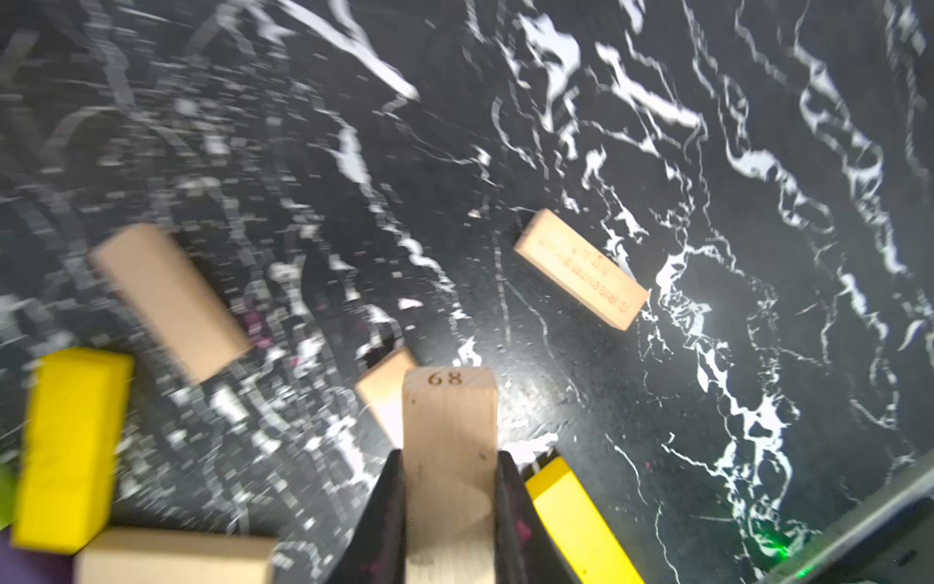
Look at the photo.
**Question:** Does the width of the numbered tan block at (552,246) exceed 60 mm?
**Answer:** no

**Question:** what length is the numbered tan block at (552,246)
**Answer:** 78 mm

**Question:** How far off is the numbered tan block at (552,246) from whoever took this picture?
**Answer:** 176 mm

